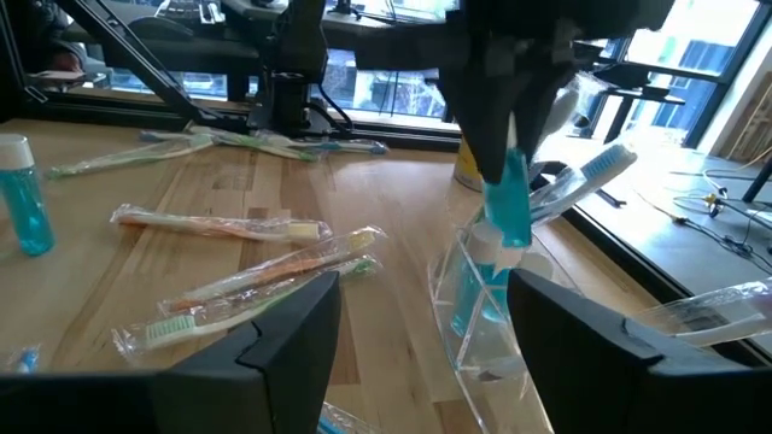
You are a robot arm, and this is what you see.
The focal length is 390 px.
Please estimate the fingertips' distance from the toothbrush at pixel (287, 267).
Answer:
That's about 25.0cm.
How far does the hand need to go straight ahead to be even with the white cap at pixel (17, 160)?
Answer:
17.7cm from the fingertips.
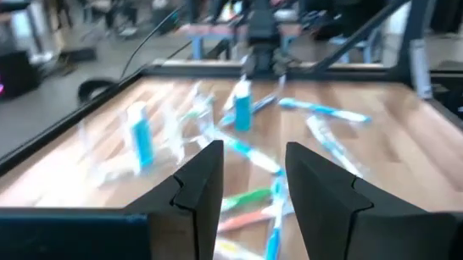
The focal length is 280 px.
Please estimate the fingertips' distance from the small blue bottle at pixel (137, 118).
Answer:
That's about 31.2cm.
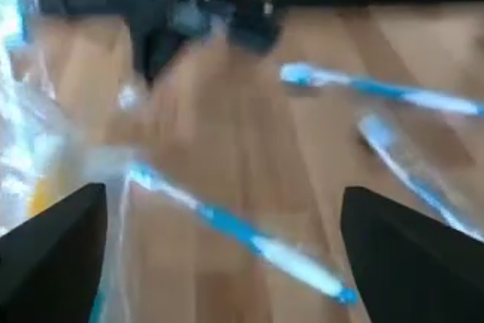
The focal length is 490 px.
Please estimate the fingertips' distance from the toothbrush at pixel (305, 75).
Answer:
That's about 39.3cm.
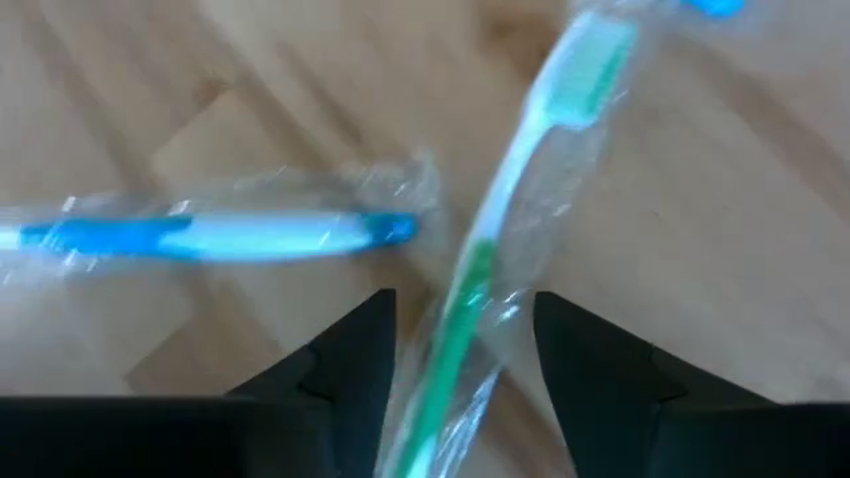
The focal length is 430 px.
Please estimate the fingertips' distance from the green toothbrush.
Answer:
That's about 7.2cm.
